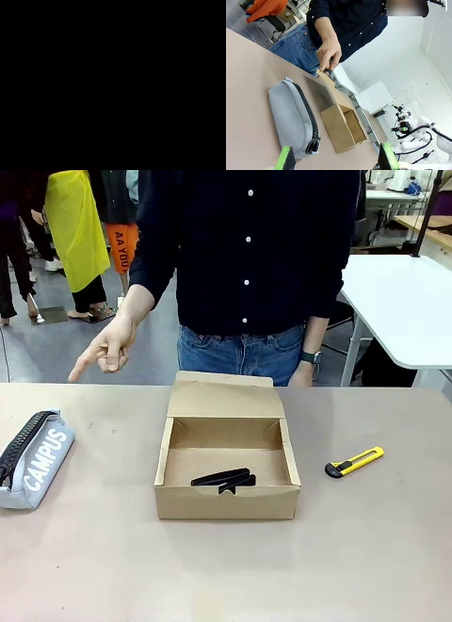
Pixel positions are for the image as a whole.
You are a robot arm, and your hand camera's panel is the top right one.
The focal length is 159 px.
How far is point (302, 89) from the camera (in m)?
0.652
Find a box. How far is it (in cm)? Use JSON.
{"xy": [338, 129], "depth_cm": 61.9}
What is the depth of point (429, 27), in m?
2.262
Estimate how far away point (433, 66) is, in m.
3.065
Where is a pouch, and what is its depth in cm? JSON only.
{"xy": [290, 118], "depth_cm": 37.2}
